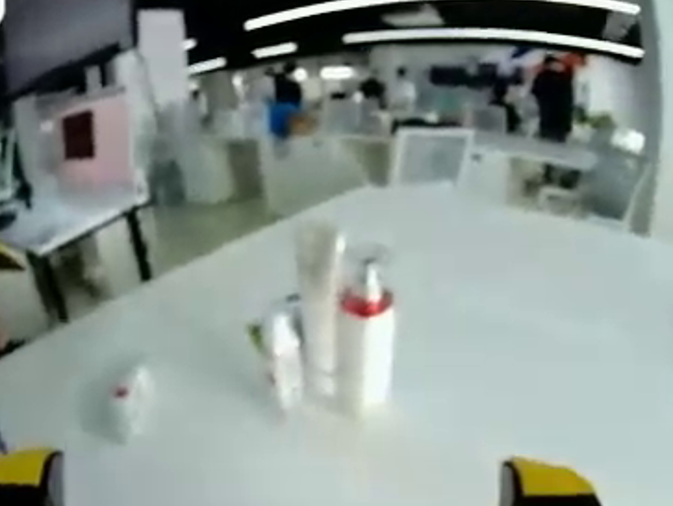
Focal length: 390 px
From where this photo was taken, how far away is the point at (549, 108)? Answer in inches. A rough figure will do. 147 inches
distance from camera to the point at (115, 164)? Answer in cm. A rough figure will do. 72 centimetres
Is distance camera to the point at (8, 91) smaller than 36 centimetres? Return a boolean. False
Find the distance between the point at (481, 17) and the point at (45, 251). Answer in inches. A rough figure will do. 211 inches
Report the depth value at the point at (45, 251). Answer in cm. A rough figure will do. 54 centimetres
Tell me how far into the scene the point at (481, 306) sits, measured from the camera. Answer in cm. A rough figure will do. 55 centimetres
